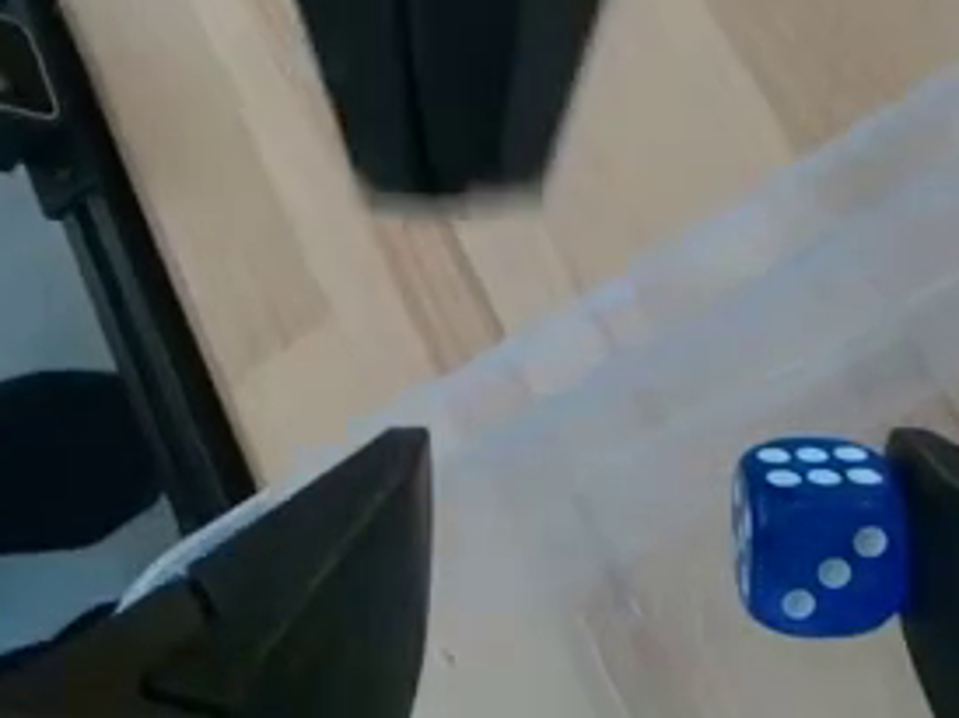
Does the small blue die @ (820,534) measure less than 1in from side to side? -> yes
Give the depth of the small blue die @ (820,534) relative to the camera. (Unit: inches) -> 4.0in
